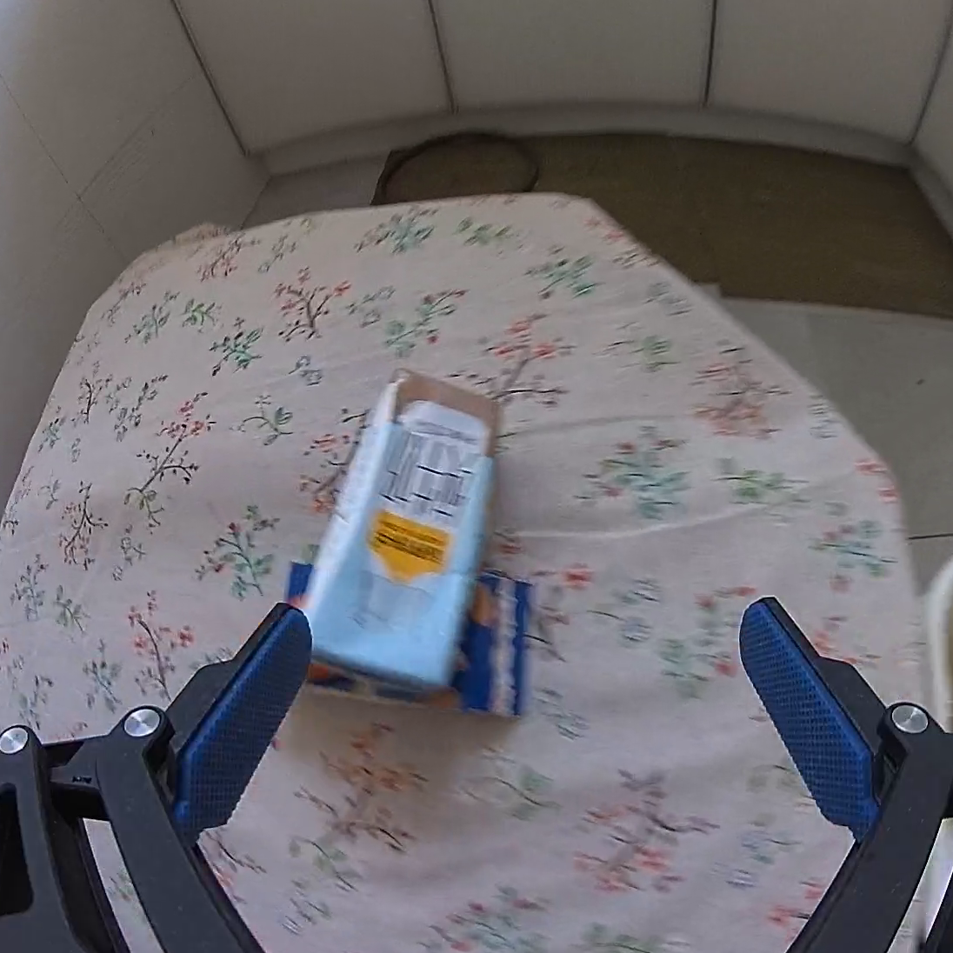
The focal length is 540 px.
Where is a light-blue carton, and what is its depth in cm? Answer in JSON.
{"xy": [407, 545], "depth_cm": 18.0}
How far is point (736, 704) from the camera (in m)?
0.189
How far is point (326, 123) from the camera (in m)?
0.731
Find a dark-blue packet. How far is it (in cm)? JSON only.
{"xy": [498, 651], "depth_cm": 20.1}
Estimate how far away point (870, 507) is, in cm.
22.0
